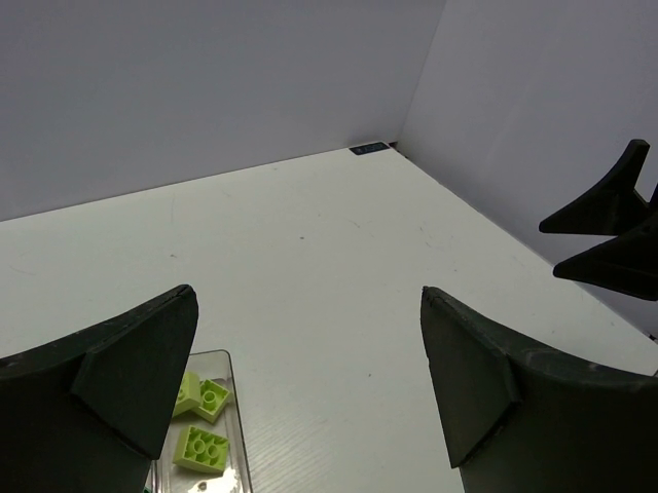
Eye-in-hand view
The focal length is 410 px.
The depth of pixel (386, 427) exceeds that of pixel (614, 467) by 41.0 cm.
Depth comparison of pixel (524, 29) and pixel (21, 169): the farther is pixel (524, 29).
The depth of pixel (132, 237) is 60.5 cm.
A string stretched from pixel (524, 29) to pixel (132, 237) would measure 76.2 cm.
The depth offset of pixel (439, 249) relative to pixel (223, 473) is 32.3 cm.
Between pixel (21, 169) and pixel (614, 467), the distance is 69.0 cm.
Measured in 3D, the distance from pixel (223, 473) to pixel (386, 427) is 18.6 cm.
